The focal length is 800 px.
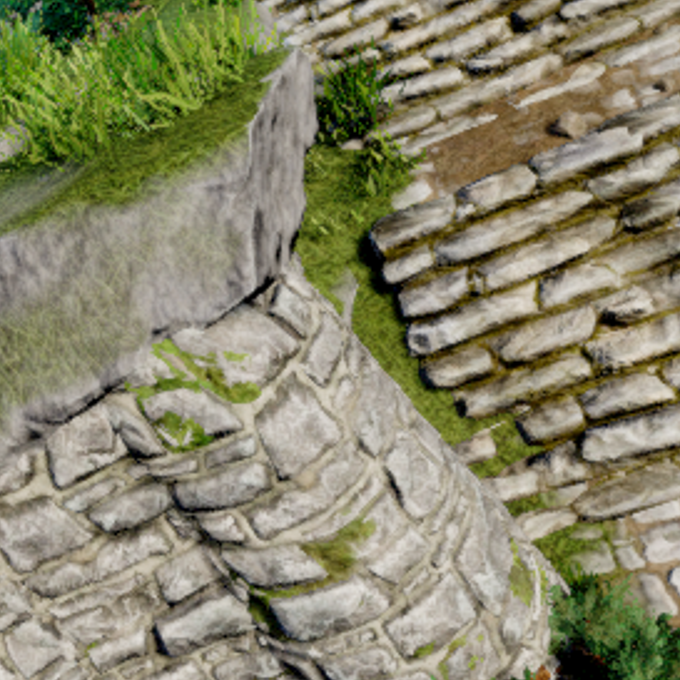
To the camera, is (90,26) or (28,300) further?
(90,26)

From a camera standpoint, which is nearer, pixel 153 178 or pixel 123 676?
pixel 153 178

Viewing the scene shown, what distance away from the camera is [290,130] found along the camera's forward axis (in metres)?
5.24

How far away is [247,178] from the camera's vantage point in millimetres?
4212

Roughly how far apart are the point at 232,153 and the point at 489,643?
331 cm

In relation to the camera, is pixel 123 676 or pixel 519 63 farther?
pixel 519 63

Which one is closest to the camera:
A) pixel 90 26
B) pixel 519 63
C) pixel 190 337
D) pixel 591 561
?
pixel 190 337

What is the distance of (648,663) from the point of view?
4.85 meters

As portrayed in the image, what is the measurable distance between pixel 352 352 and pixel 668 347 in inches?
134

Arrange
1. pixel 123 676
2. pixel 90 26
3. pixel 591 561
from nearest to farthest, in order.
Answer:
pixel 123 676, pixel 591 561, pixel 90 26

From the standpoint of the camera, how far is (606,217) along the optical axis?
7.51 meters

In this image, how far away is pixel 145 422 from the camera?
14.0ft

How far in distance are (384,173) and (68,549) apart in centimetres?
516

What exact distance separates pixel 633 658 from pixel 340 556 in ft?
5.74

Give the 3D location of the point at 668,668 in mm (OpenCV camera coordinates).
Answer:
(1882, 1906, 5046)

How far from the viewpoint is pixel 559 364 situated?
712cm

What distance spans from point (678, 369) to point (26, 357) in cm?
519

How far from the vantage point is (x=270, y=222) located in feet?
15.0

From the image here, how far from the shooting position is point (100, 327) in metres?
4.24

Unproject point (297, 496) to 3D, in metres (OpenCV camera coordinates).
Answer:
(-0.26, 0.85, 4.44)

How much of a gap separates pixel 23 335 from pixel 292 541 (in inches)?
75.3

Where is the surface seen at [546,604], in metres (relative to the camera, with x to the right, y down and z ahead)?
(1.32, 1.72, 5.56)

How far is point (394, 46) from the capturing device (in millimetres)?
9353
